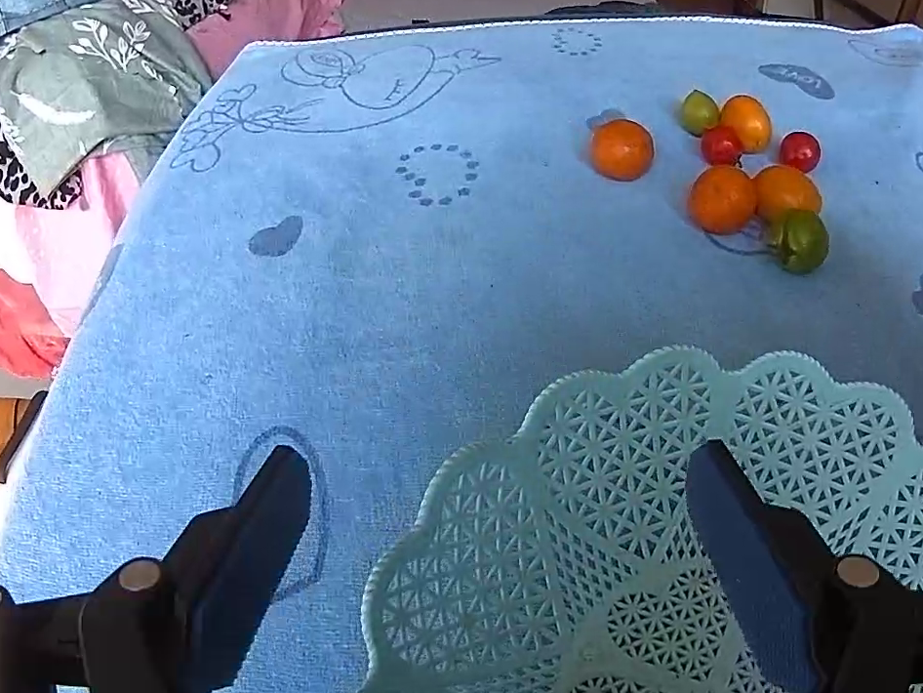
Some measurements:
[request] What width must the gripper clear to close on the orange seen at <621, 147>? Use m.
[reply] 0.038 metres
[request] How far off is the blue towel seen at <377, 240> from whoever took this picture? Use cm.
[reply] 32.2 centimetres
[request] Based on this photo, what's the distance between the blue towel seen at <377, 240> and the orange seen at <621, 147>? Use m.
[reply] 0.152 metres
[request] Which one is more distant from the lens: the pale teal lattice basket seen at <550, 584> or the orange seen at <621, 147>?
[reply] the orange
